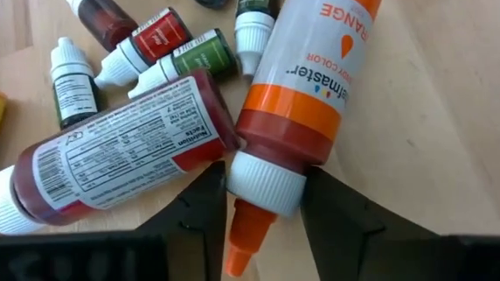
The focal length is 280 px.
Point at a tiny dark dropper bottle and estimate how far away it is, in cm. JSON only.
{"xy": [109, 23], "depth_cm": 12.7}
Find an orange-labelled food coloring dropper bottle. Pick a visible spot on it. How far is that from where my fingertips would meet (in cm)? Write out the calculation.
Where the fingertips would meet: at (267, 175), depth ≈ 11.0 cm
Orange-labelled food coloring dropper bottle: at (289, 118), depth ≈ 8.6 cm
Forward = object depth − fingertip depth = 8.6 − 11.0 = -2.4 cm
Right of the fingertips ≈ 0.5 cm
Down from the fingertips ≈ -2.1 cm
Distance = √(forward² + right² + down²) = √((-2.4)² + 0.5² + (-2.1)²) = 3.2 cm
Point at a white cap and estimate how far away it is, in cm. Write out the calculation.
Position in the image: (262, 183)
Edges: (229, 170), (300, 199)
Size in pixels = √((300 − 229)² + (199 − 170)²) = 77 px
True size ≈ 2.5 cm
Depth = focal length × true size / size in pixels = 280 × 2.5 / 77 = 9.1 cm
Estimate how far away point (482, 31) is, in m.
0.115
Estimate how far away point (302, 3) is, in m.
0.093
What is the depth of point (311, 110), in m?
0.087
